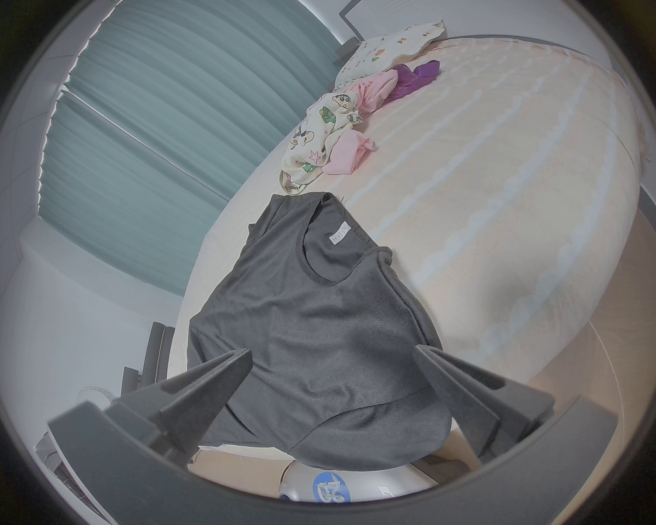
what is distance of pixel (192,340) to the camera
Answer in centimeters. 42.5 centimeters
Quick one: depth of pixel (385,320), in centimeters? 13.8 centimeters
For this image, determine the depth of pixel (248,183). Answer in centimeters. 100.0 centimeters
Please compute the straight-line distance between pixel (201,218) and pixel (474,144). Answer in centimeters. 200.6 centimeters
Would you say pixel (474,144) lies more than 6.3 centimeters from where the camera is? yes
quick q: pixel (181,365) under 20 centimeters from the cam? no
